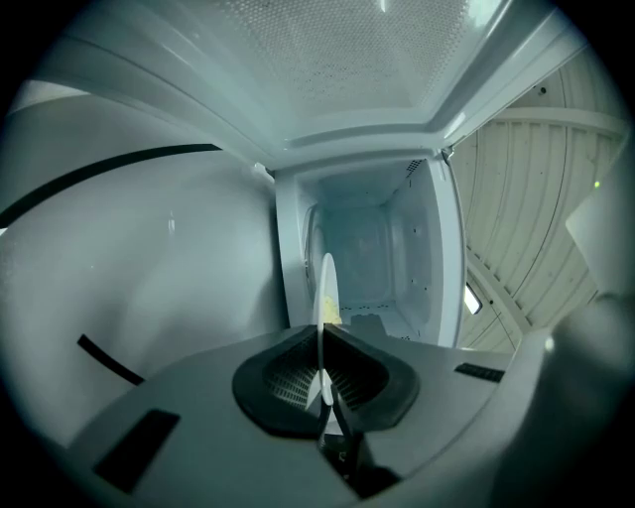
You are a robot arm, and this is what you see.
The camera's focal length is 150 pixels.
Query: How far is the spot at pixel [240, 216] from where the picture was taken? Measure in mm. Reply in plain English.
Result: Looking through the camera, the spot at pixel [240, 216] is about 148 mm away.
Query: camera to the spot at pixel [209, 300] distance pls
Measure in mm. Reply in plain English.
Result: From where the picture was taken, the spot at pixel [209, 300] is about 101 mm away.
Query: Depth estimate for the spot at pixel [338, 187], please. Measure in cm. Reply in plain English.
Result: The z-distance from the camera to the spot at pixel [338, 187] is 25.7 cm.
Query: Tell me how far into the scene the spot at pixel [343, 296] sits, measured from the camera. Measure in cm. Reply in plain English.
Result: The spot at pixel [343, 296] lies at roughly 42.7 cm from the camera.
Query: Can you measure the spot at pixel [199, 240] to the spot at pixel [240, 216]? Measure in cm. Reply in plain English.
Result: The segment joining the spot at pixel [199, 240] and the spot at pixel [240, 216] has a length of 5.8 cm.
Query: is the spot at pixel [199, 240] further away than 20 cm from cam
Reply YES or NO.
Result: NO
